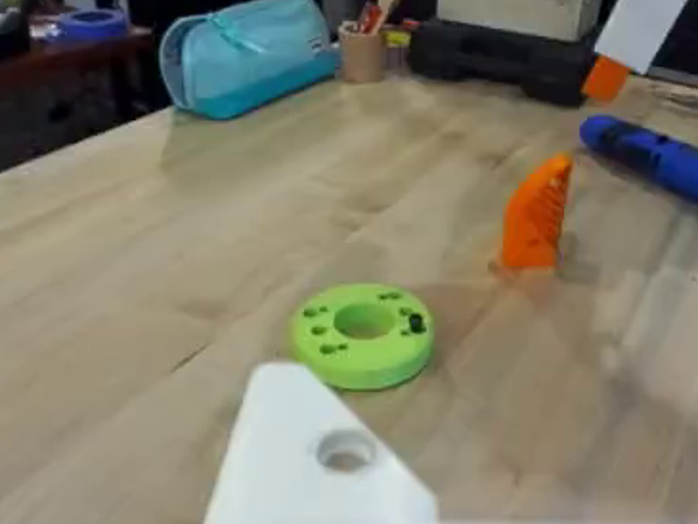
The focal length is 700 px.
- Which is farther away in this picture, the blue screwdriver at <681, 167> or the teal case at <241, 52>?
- the teal case
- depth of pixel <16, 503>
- 356mm
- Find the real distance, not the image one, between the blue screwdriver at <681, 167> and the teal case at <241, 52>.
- 460mm
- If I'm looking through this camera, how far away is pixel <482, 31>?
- 847mm
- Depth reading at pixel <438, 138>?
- 722mm
